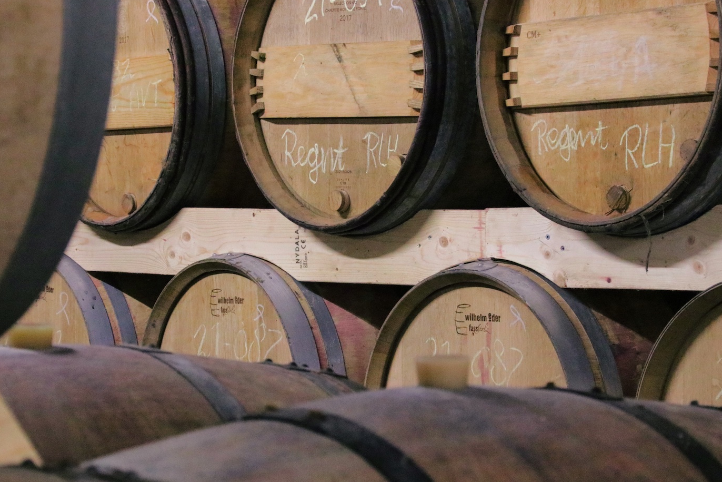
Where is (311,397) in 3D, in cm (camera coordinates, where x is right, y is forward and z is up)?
(-12, 250, -39)

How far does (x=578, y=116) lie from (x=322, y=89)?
0.93 m

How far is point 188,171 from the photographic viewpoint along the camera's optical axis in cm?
383

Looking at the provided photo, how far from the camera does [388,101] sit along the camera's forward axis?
3217 millimetres

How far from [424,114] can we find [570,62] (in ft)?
1.49

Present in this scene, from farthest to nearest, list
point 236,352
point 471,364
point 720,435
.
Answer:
point 236,352 > point 471,364 > point 720,435

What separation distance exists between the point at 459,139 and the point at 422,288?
0.47 m

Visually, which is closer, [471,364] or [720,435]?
[720,435]

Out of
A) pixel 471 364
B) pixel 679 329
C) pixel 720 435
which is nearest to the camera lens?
pixel 720 435

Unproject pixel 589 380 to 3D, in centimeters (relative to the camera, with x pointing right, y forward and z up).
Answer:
(61, 272, -37)

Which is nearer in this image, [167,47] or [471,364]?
[471,364]

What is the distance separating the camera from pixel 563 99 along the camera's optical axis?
2.85 meters

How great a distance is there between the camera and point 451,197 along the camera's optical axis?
130 inches

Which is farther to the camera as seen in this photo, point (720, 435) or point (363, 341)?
point (363, 341)

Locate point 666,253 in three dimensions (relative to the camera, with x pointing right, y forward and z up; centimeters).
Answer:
(80, 267, -3)

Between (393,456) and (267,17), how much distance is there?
8.18 ft

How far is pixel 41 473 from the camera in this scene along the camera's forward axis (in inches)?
44.2

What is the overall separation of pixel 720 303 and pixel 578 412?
103 centimetres

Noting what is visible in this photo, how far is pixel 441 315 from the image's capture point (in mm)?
3120

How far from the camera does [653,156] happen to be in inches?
105

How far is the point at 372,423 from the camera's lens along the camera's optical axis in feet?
4.90

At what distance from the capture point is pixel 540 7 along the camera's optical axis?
2.94 meters

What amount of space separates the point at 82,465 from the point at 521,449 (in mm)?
625
